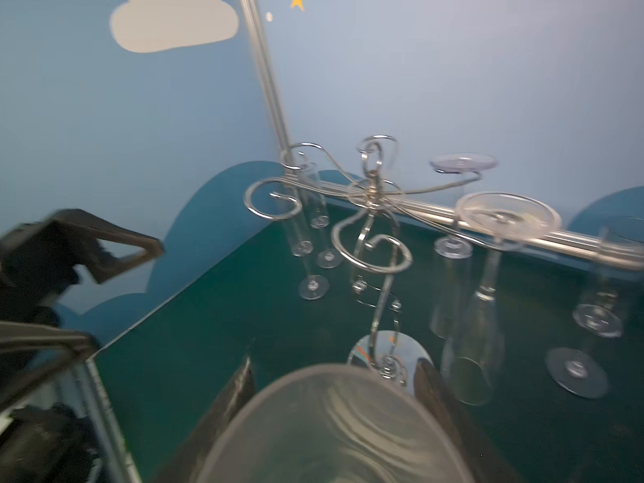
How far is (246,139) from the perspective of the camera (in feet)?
2.749

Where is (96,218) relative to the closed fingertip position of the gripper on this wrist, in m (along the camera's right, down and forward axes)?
(-0.189, -0.062, 0.133)

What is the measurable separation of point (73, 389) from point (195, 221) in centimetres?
41.4

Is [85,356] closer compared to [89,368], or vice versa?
[85,356]

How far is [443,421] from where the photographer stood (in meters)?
0.072

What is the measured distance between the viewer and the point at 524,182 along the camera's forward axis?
0.529 metres

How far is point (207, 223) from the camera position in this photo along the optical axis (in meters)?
0.817

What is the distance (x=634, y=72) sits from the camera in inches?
14.21

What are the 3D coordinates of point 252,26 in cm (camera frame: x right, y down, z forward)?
(-19.7, -57.2, 73.6)

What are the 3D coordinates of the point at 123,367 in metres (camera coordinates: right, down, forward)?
(-0.409, 0.242, 0.591)

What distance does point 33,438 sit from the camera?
356 millimetres

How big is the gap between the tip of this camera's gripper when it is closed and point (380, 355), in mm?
404

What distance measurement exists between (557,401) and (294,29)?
34.53 inches

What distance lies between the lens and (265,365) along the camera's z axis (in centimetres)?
52.4

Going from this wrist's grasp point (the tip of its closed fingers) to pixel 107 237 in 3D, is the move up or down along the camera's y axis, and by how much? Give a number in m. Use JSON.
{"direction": "up", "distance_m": 0.047}

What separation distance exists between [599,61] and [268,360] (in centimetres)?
70.1

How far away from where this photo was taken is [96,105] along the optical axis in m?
0.562

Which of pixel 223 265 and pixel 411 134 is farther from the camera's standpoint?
pixel 223 265

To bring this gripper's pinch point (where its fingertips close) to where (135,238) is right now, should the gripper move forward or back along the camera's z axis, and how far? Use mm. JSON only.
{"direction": "forward", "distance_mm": 133}

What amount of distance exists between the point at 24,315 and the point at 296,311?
1.448 ft

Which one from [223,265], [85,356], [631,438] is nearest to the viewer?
[85,356]

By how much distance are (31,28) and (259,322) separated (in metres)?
0.657

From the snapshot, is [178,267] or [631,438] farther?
[178,267]

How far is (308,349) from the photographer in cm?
52.8

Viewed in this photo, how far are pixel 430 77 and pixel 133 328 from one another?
33.44 inches

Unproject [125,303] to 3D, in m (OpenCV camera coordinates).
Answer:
(-0.499, 0.145, 0.713)

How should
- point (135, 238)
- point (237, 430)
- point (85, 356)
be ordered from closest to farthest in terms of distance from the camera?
point (237, 430), point (85, 356), point (135, 238)
